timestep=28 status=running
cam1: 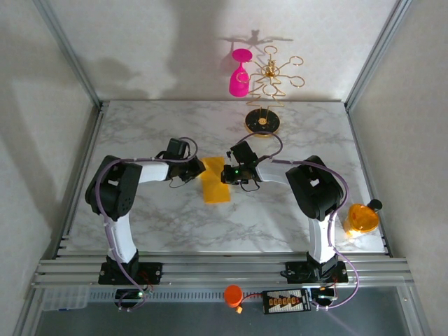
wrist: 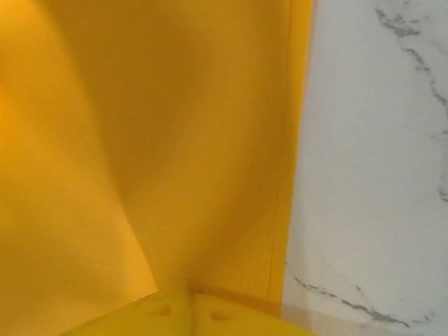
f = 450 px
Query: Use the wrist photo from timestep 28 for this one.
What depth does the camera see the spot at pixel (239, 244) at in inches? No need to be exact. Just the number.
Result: 3
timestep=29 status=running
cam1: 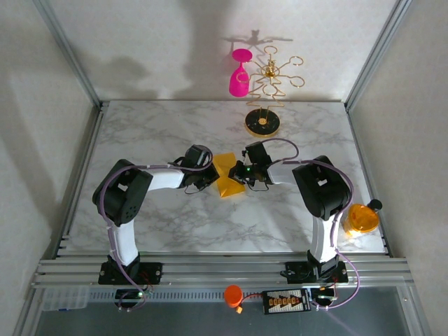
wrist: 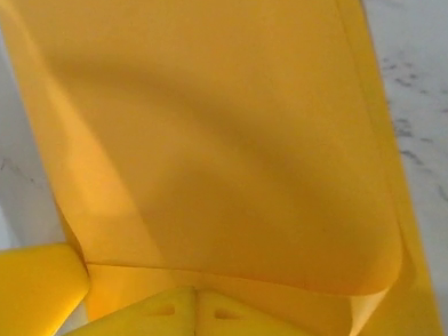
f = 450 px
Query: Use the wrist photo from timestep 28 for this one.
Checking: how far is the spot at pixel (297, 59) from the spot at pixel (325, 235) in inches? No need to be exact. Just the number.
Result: 1
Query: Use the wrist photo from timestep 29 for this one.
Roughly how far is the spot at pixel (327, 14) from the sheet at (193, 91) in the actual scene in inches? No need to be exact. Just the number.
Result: 1
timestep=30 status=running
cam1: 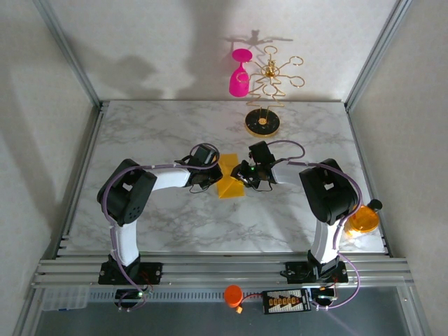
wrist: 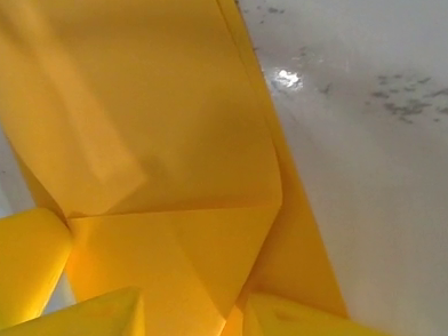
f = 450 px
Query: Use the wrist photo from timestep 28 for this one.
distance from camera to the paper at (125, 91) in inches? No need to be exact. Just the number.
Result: 3
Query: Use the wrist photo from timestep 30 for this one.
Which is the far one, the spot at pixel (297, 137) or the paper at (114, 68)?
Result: paper at (114, 68)
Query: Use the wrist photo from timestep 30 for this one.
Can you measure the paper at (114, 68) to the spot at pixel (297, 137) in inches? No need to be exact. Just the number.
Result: 2
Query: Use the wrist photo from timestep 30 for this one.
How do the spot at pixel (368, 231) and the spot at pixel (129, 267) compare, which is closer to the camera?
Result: spot at pixel (368, 231)
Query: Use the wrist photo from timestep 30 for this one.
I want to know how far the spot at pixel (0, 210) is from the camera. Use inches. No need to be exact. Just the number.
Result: 7
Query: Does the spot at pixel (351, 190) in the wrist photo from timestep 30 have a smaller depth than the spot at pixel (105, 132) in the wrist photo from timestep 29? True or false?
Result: true
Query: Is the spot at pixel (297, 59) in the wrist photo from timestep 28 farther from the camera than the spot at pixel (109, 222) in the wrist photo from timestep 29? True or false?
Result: false
